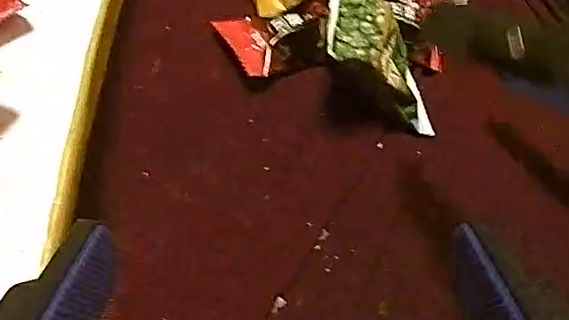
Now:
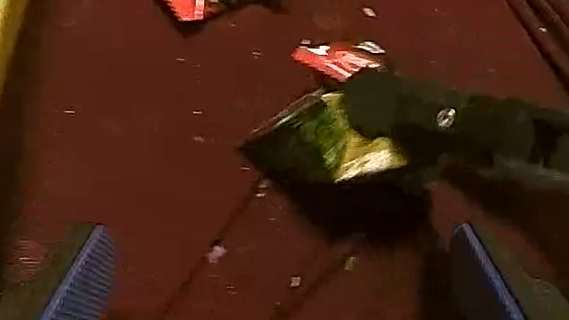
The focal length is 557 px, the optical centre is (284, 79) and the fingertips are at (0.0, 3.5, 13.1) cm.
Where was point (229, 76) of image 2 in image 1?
[299, 137]
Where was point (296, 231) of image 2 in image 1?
[346, 277]
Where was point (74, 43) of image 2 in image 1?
[145, 105]
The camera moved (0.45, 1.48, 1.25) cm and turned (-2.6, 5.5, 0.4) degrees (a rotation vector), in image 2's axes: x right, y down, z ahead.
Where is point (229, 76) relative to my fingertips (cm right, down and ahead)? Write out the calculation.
In image 1: (299, 137)
Lens distortion: small
Without the rotation = (299, 137) rotated by (2.6, -5.5, -0.4) degrees = (246, 112)
Parallax in y = 112 - 76 = 36 px
Pixels from centre = 112 - 79 = 33 px
Depth = (focal length * move down - pixels from centre * move ahead) / parallax = (557 * 1.48 - 33 * 1.25) / 36 = (824.36 - 41.25) / 36 = 783.11 / 36 = 21.8 cm
Right of the camera = (x - centre x) * depth / focal length = (229 - 284) * 21.8 / 557 = -2.2 cm
Down from the camera = (y - centre y) * depth / focal length = (76 - 79) * 21.8 / 557 = -0.1 cm
From the fingertips = (right, down, depth) - fingertips = (-2.2, -0.1, 21.8) - (0.0, 3.5, 13.1) = (-2.2, -3.6, 8.7) cm
Between the fingers? no
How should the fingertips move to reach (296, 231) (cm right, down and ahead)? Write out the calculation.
In image 1: (346, 277)
Lens distortion: too large to triangulate
Depth by eye ≈ 18.3 cm
Right of the camera = (x - centre x) * depth / focal length = (296 - 284) * 18.3 / 557 = 0.4 cm
Down from the camera = (y - centre y) * depth / focal length = (231 - 79) * 18.3 / 557 = 5.0 cm
From the fingertips = (right, down, depth) - fingertips = (0.4, 5.0, 18.3) - (0.0, 3.5, 13.1) = (0.4, 1.5, 5.2) cm
Between the fingers? no
